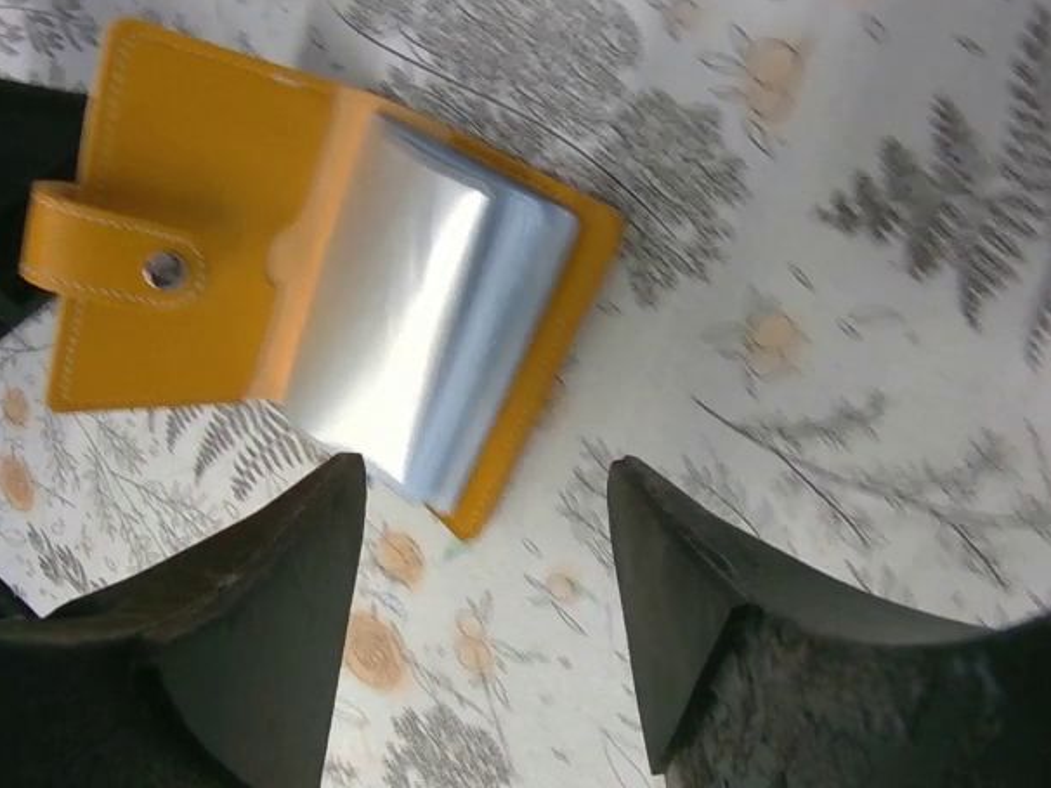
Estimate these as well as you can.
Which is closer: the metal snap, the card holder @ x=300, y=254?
metal snap
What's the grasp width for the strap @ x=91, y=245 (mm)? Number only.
23
